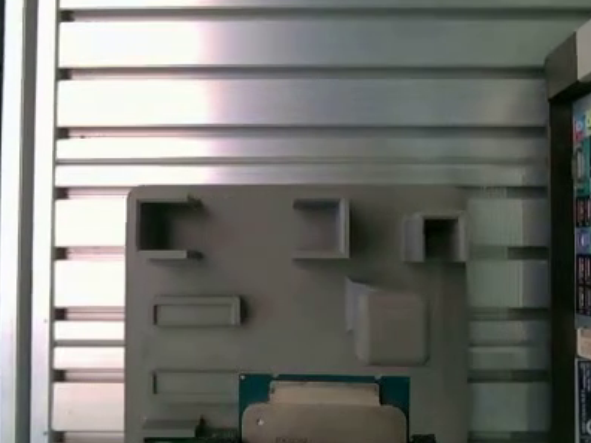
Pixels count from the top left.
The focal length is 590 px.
depth of pixel column 127, row 391	0.375 metres
pixel column 127, row 391 / the narrow green strip seen at column 172, row 442 distance	0.047 metres
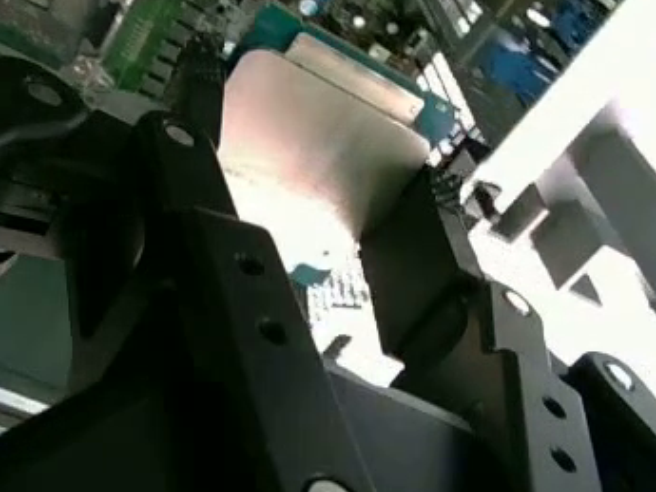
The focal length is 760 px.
depth of the cpu seen at column 324, row 171	0.147 metres
the cpu seen at column 324, row 171 / pixel column 90, row 23 distance	0.235 metres
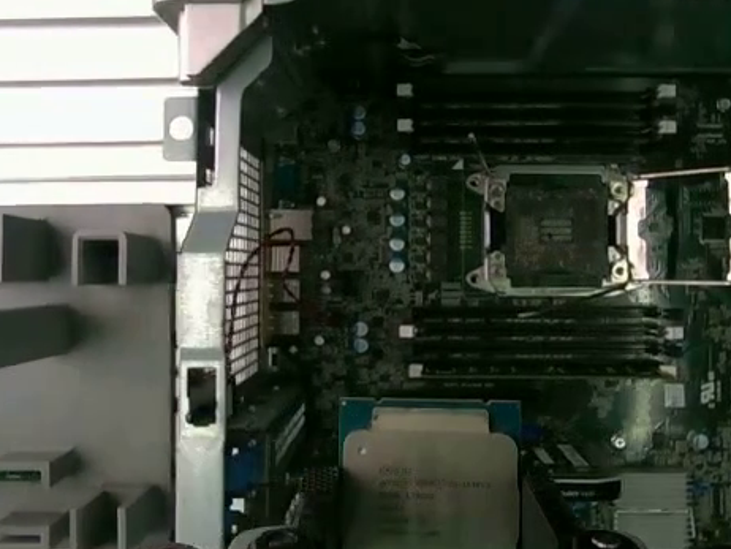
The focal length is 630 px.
depth of the cpu seen at column 431, row 521	0.153 metres
the cpu seen at column 431, row 521 / pixel column 234, row 283 distance	0.142 metres
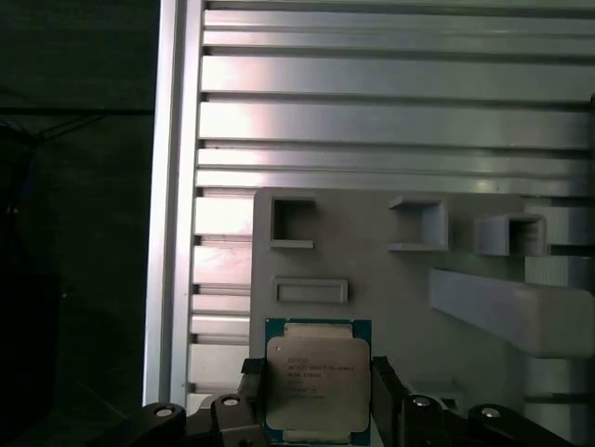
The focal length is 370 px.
depth of the cpu seen at column 316, row 384	0.150 metres
the grey tray seen at column 372, row 270 / the cpu seen at column 316, row 384 distance	0.156 metres
